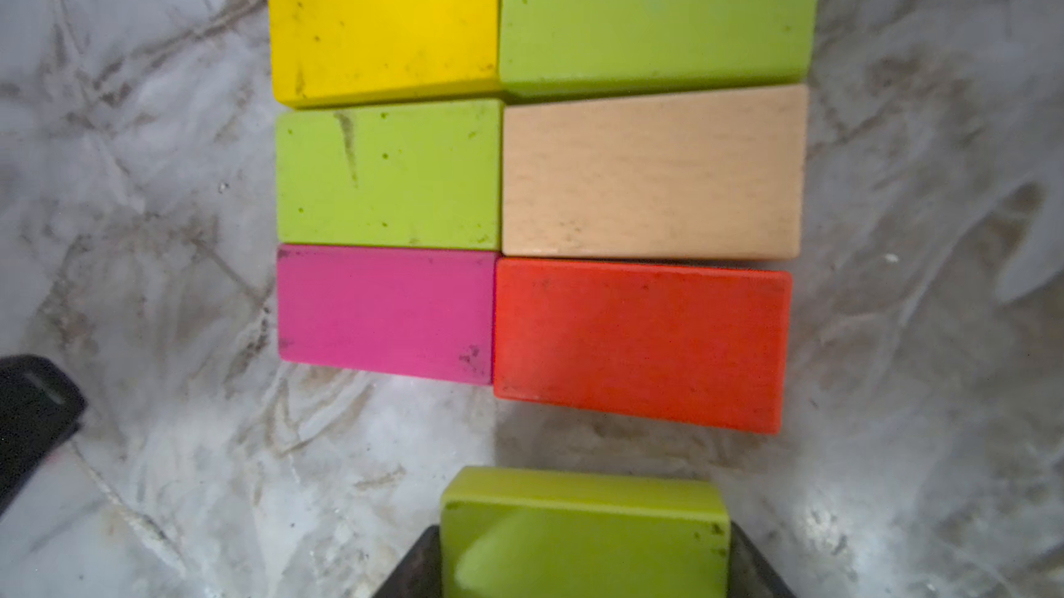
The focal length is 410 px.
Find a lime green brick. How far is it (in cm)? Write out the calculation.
Position in the image: (592, 560)
Edge pixels: (442, 552), (727, 570)
Span in the image = √((727 - 442)² + (570 - 552)²) = 286 px
Real span ≈ 5.9 cm
Depth = focal length · real span / span in the image = 410 · 5.9 / 286 = 8.5 cm
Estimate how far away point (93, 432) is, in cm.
14.8
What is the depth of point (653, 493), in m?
0.088
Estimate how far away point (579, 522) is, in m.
0.084
